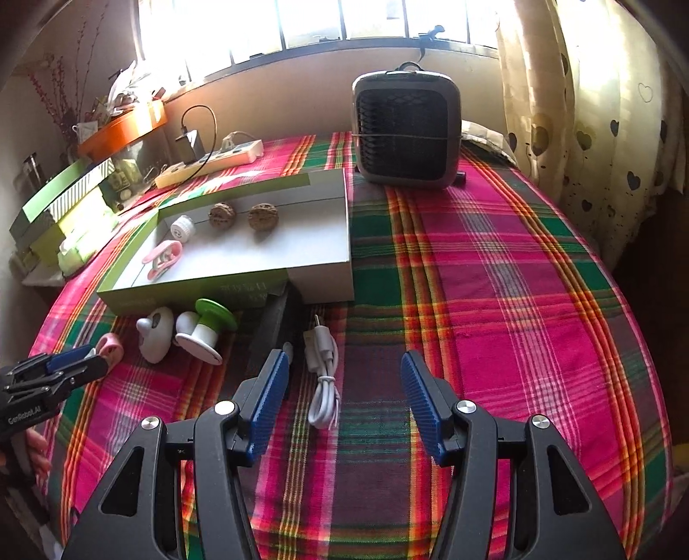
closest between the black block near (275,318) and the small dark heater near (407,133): black block
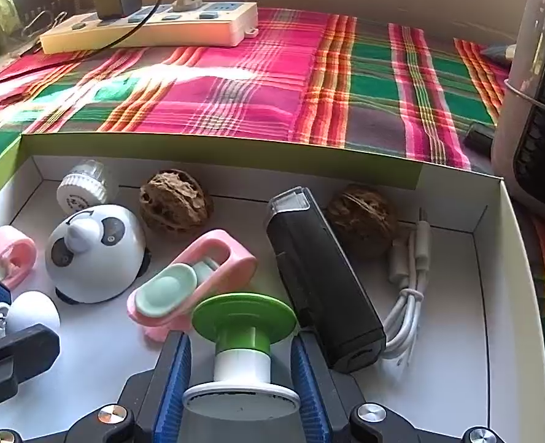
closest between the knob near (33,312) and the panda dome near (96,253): knob
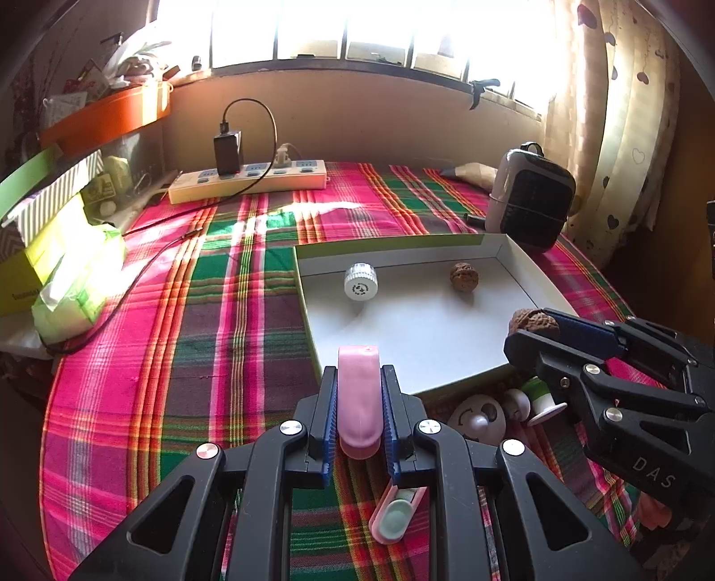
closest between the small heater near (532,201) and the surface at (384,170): small heater near (532,201)
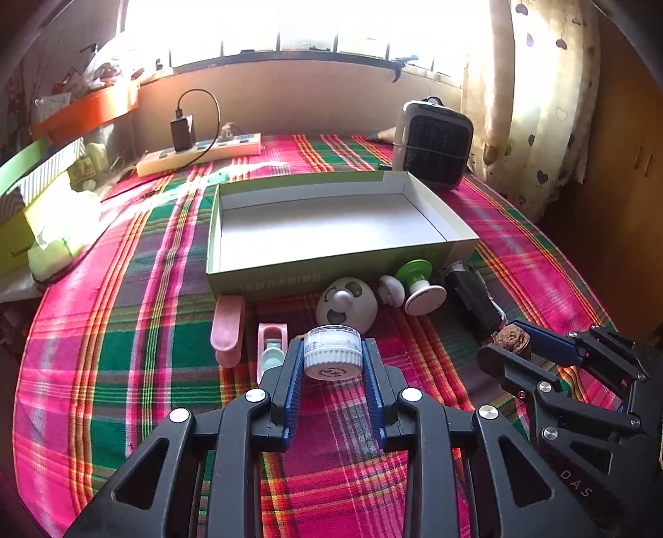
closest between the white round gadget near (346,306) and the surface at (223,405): surface at (223,405)
